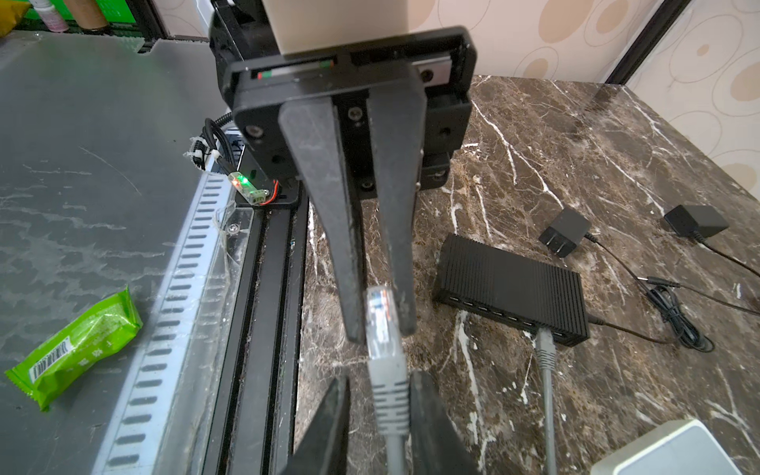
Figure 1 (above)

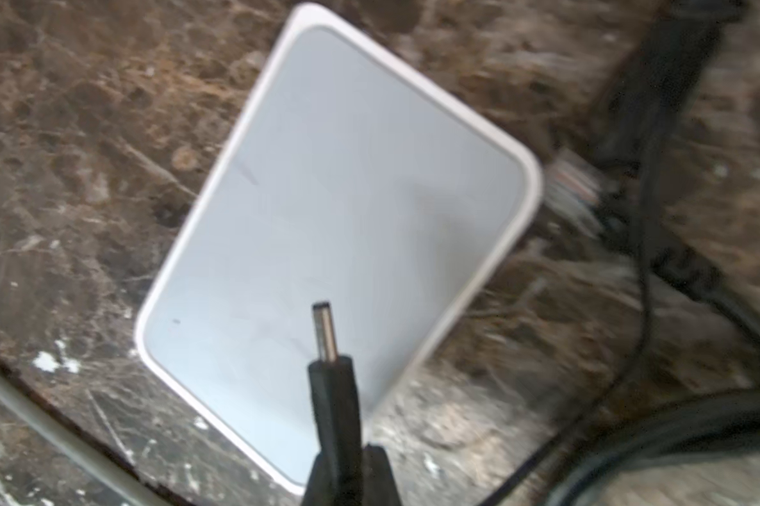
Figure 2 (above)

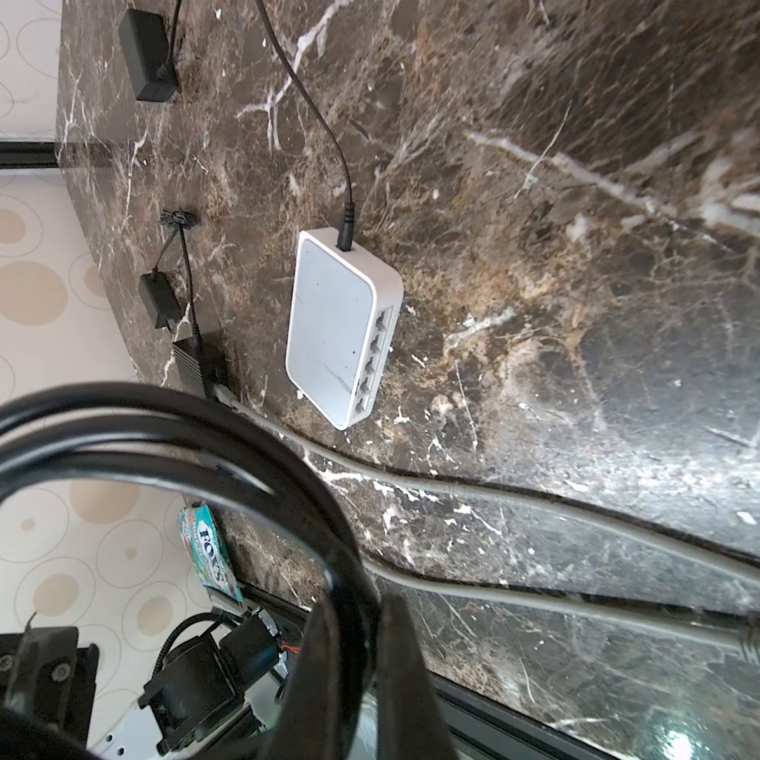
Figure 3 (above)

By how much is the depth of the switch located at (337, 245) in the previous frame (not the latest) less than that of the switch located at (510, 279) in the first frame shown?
15.9cm
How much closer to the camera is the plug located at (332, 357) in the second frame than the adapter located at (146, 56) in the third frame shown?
25.7cm
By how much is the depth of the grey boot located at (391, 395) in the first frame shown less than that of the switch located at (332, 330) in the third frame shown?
16.9cm
